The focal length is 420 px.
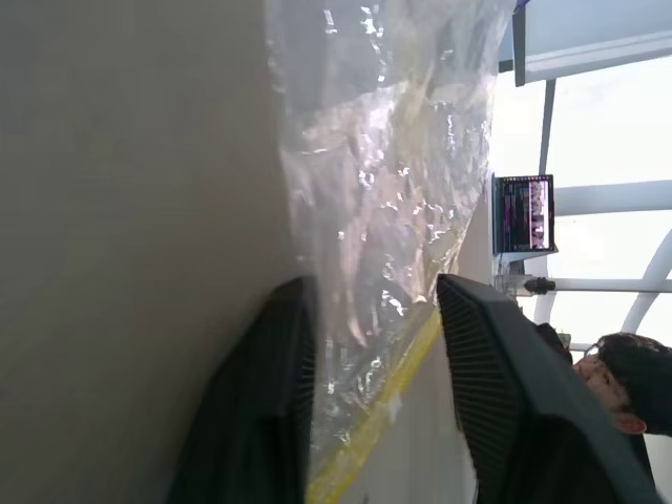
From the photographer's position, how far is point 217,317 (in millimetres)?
76

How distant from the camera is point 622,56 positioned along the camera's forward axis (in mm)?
1215

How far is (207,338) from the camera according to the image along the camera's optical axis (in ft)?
0.243

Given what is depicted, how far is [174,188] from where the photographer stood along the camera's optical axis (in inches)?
2.85

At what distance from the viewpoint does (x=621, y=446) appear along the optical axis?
0.067 m

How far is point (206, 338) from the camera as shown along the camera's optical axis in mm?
74

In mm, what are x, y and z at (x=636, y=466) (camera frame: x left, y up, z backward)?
(-48, -33, -64)

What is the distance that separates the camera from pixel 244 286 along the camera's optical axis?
8.3 cm

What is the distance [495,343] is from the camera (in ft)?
0.230

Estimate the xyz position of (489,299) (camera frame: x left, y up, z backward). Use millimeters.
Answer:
(-30, -9, -80)

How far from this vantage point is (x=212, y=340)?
7.5cm
